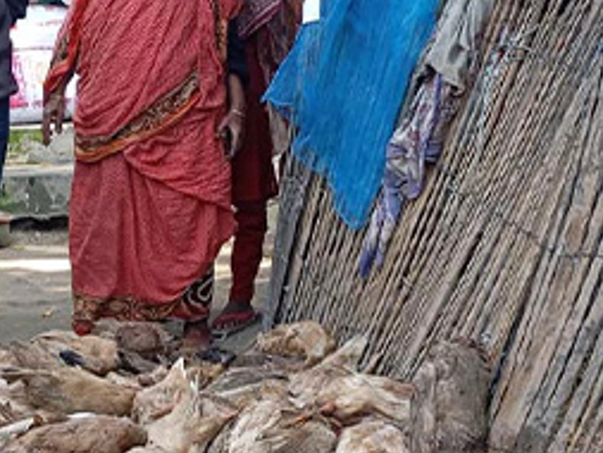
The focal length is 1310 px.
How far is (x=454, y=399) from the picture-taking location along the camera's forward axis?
3.55m

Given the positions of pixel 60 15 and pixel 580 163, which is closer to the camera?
pixel 580 163

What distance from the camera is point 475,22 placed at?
13.5 ft

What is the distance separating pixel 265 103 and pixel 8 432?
188 centimetres

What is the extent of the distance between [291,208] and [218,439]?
154cm

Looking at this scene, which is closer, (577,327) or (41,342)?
(577,327)

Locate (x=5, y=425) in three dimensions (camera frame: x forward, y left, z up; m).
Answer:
(4.01, 0.91, -0.62)

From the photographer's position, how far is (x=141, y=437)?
156 inches

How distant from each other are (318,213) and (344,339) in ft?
1.89

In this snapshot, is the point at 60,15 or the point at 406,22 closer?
the point at 406,22

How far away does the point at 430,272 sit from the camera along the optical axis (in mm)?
4173

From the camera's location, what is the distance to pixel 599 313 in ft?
11.0

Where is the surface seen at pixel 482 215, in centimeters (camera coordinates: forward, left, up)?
(395, -52, 3)

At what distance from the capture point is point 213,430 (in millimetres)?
3873

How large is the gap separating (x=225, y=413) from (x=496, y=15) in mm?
1459

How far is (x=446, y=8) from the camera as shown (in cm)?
423

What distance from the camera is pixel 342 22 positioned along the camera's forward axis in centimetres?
464

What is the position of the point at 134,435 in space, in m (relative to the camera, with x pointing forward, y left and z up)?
(3.94, 0.50, -0.62)

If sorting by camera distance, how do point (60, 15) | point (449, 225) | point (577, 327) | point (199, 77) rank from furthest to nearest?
point (60, 15) > point (199, 77) > point (449, 225) > point (577, 327)

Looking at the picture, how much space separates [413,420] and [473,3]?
1.33 metres

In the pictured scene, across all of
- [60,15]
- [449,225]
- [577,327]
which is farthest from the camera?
[60,15]

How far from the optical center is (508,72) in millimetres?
3975

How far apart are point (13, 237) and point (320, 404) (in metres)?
3.86
